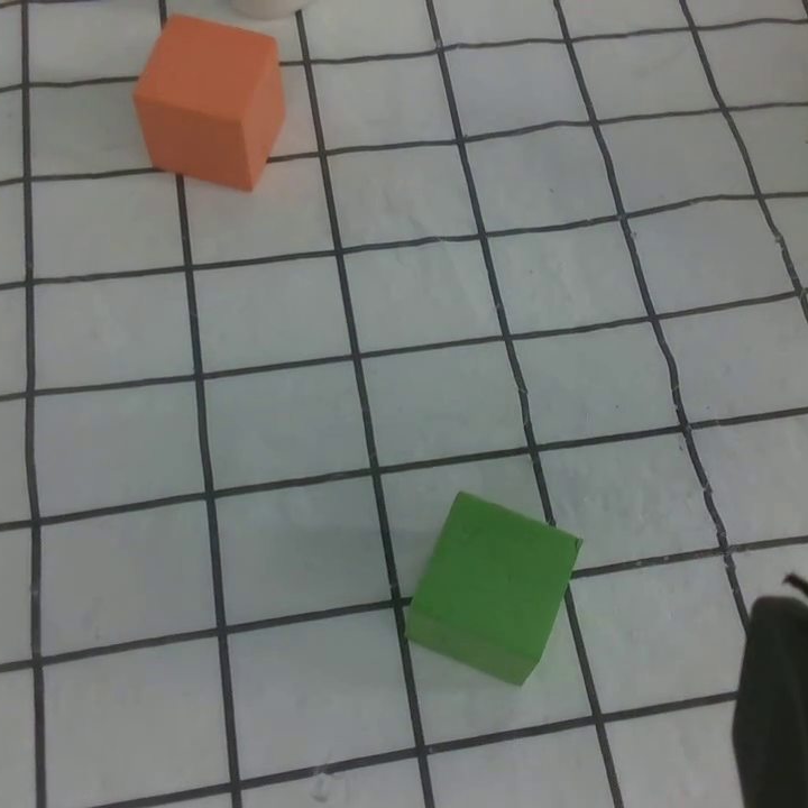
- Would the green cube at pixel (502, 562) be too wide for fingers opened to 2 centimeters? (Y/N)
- Y
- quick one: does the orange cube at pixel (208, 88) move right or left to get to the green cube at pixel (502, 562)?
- right
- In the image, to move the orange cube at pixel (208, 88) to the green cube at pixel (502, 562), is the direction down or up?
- down
